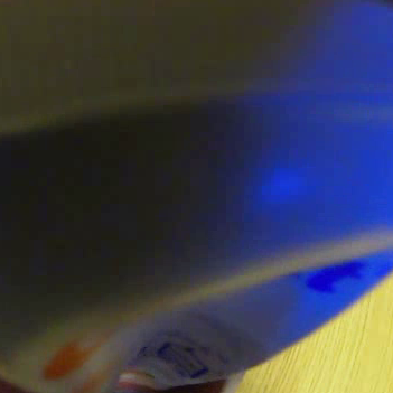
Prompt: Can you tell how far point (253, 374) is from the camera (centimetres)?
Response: 15.7

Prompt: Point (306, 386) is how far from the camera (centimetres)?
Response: 15.9

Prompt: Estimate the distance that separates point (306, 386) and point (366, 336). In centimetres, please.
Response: 5.3

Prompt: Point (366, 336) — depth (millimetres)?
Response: 183

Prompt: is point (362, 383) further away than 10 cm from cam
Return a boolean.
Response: true

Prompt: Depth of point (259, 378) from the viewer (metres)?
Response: 0.156

